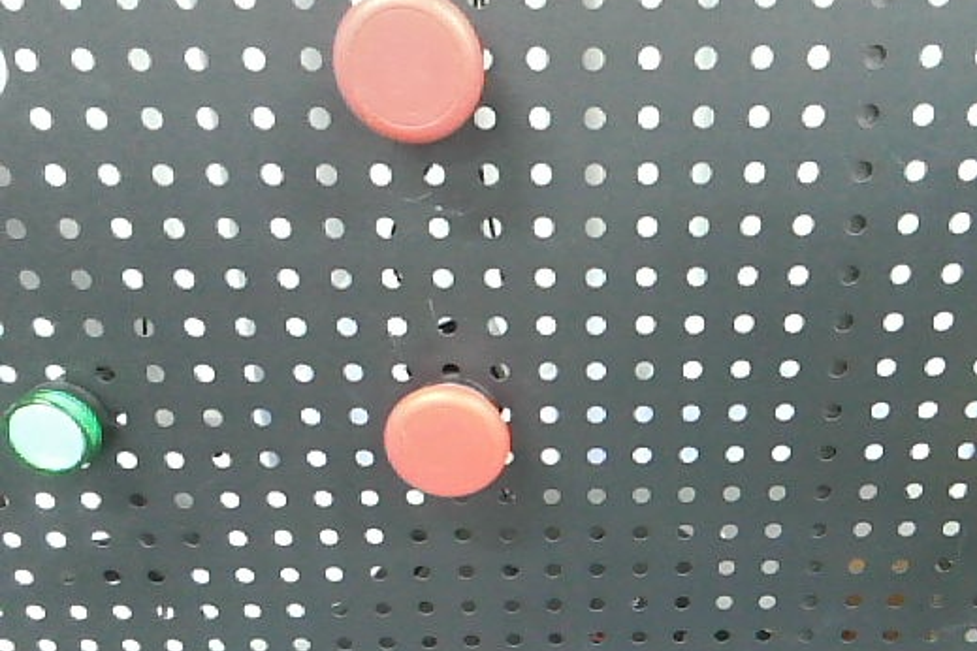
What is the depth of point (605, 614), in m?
0.35
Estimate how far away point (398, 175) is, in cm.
27.4
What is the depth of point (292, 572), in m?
0.33
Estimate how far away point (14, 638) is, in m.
0.35
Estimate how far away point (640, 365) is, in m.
0.30
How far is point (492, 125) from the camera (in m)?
0.27
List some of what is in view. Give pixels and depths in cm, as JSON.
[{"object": "black perforated pegboard panel", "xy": [784, 315], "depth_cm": 29.4}, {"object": "green round push button", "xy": [48, 429], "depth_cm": 29.4}]
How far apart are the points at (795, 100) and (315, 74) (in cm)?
13.8
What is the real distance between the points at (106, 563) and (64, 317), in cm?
9.3
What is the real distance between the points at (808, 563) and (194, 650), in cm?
23.3
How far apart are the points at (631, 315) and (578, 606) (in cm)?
11.5
